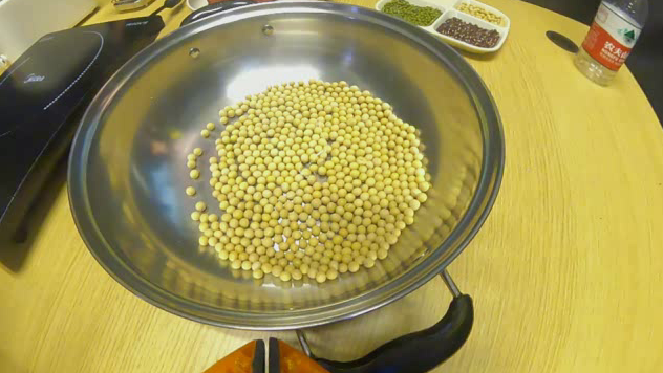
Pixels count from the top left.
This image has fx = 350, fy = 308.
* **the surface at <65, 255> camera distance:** 200 millimetres
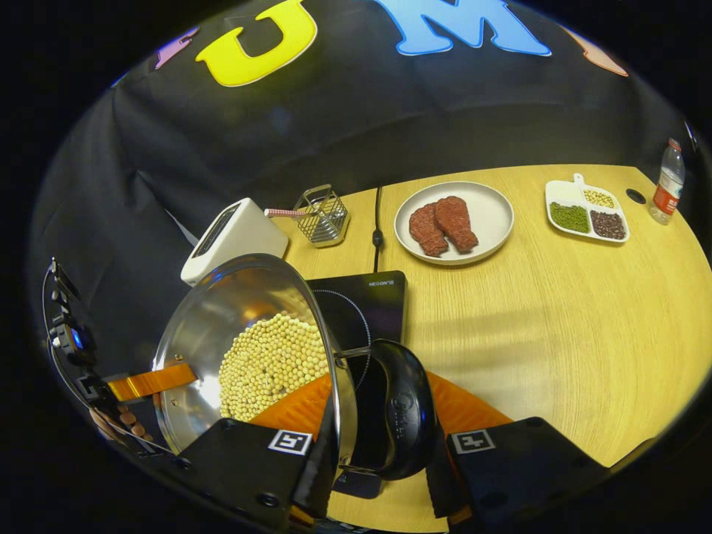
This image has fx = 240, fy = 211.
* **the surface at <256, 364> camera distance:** 191 millimetres
